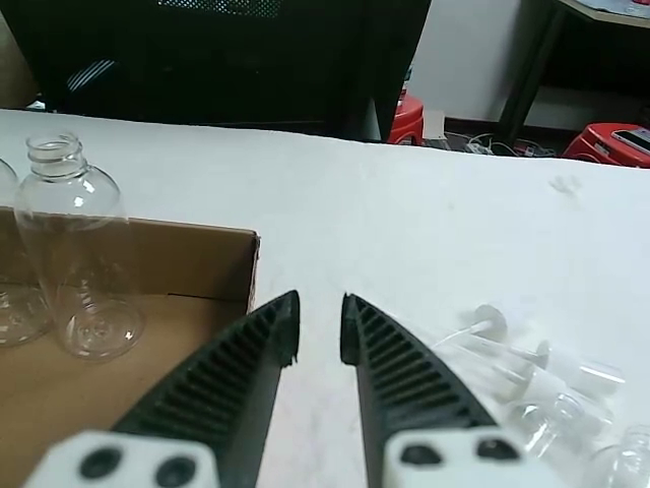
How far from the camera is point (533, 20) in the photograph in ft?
5.254

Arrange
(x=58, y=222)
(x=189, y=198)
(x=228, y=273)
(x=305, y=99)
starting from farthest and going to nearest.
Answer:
(x=305, y=99)
(x=189, y=198)
(x=228, y=273)
(x=58, y=222)

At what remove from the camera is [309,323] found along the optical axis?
0.305 m

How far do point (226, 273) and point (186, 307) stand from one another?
4.0 centimetres

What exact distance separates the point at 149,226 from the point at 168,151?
21.6cm

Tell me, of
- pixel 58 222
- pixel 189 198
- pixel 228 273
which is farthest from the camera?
pixel 189 198

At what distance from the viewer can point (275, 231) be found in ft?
1.239

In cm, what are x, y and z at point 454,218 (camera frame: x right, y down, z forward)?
(11.8, -1.7, 40.7)

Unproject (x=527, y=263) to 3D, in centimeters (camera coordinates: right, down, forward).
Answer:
(16.4, 2.0, 36.7)

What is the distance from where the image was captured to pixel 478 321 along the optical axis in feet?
1.034

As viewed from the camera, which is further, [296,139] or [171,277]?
[296,139]

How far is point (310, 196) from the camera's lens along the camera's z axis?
420 millimetres

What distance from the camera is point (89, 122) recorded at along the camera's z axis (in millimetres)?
499

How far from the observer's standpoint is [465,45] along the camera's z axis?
5.425 feet

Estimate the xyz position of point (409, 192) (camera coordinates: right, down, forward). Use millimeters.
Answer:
(84, -43, 434)

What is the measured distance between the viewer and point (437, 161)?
48.4 cm

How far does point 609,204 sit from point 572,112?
5.113 feet

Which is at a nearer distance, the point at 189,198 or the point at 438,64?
the point at 189,198

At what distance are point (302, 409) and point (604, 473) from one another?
16.2 cm

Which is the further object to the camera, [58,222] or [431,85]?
[431,85]

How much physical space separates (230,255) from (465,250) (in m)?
0.196

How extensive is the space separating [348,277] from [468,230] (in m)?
0.124

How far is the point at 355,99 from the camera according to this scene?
57.9 centimetres
